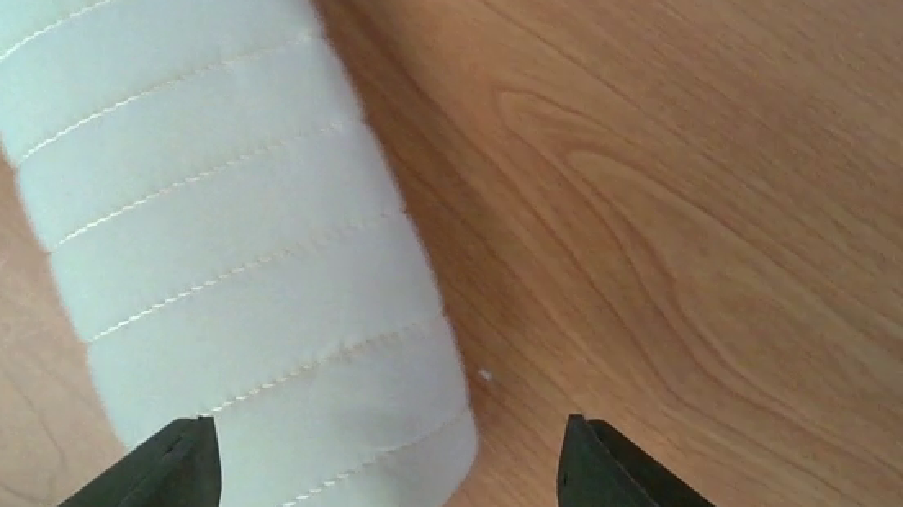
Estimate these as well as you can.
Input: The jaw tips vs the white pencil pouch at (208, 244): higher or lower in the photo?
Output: lower
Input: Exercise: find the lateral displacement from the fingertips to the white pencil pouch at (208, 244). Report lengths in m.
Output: 0.041 metres left
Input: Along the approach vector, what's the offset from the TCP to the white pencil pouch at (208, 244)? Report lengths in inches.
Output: 2.2 inches
